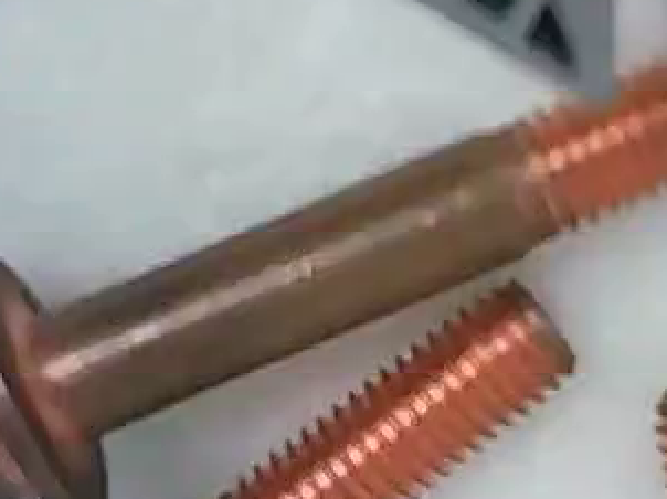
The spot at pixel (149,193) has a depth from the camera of 188 millimetres.
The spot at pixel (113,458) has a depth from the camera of 170 millimetres.
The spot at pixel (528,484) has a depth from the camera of 163 millimetres.
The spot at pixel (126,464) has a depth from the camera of 170 millimetres.
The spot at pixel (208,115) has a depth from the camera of 192 millimetres.
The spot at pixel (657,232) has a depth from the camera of 175 millimetres.
